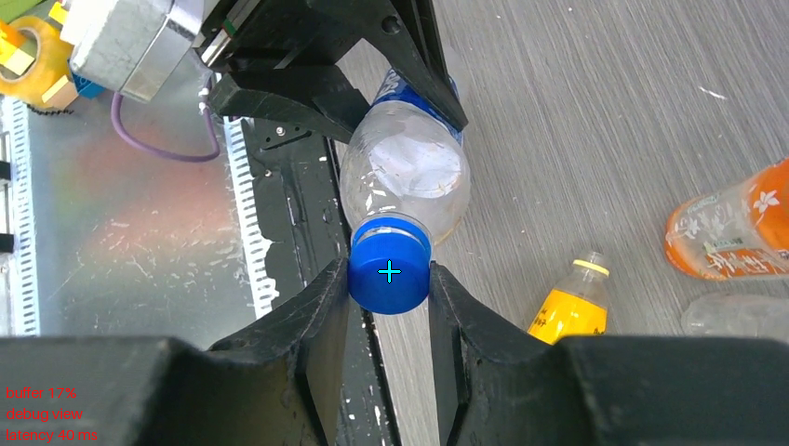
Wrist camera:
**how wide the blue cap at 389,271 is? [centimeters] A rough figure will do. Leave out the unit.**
3

